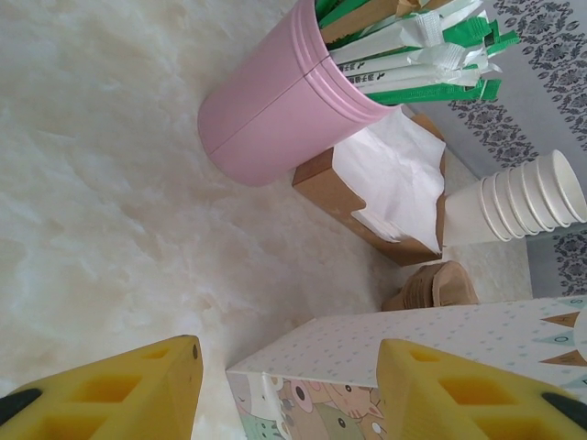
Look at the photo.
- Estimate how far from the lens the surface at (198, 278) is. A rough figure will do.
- Depth: 30cm.
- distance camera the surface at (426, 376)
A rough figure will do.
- The surface at (426, 376) sits about 7cm away.
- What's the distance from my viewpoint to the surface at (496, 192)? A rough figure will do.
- It's about 43cm away.
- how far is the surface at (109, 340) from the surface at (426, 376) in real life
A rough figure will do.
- I get 23cm.
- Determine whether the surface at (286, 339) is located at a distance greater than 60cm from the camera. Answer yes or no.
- No
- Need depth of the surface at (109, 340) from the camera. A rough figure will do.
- Around 24cm.
